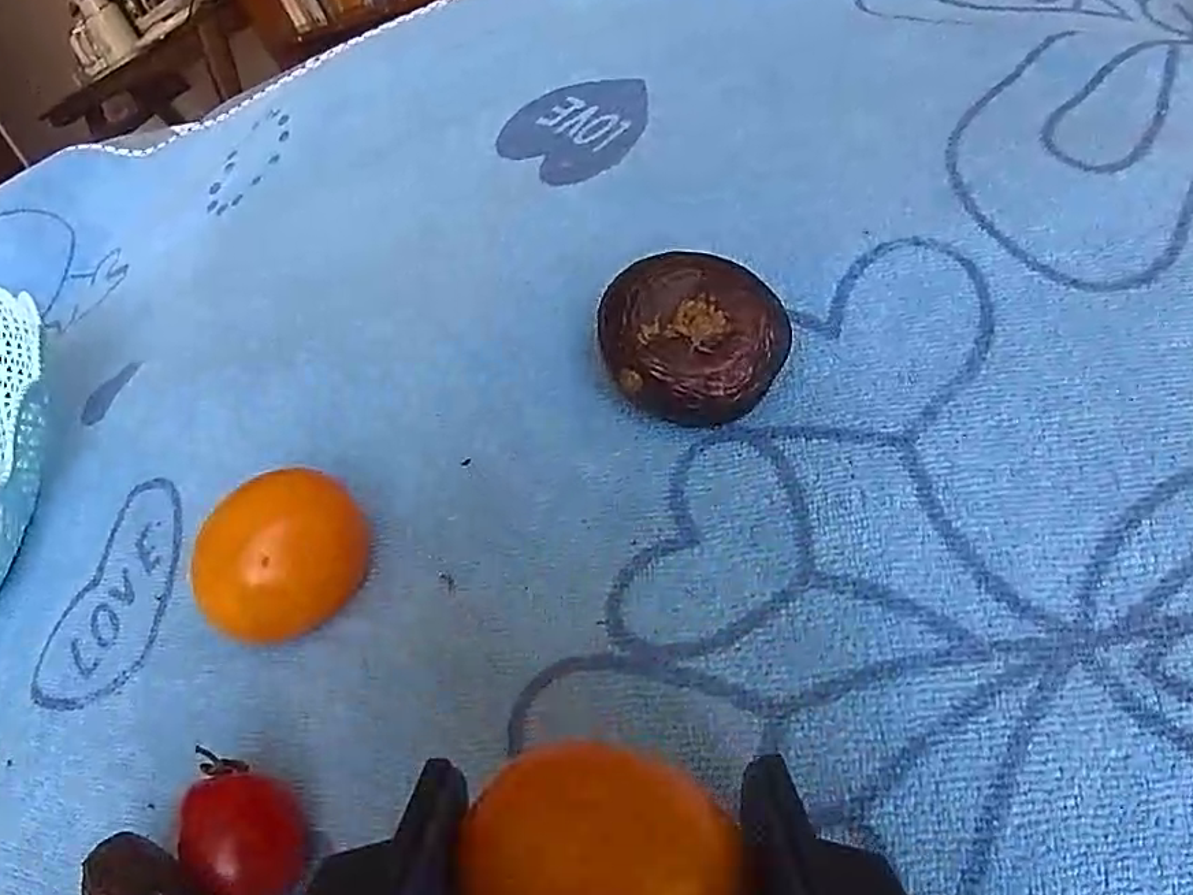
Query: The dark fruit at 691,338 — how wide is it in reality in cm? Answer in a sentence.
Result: To grasp the dark fruit at 691,338, the gripper must open about 4.3 centimetres.
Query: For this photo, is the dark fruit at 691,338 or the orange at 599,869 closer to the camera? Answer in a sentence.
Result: The dark fruit at 691,338 and the orange at 599,869 differ in depth, and the closer of them is the orange.
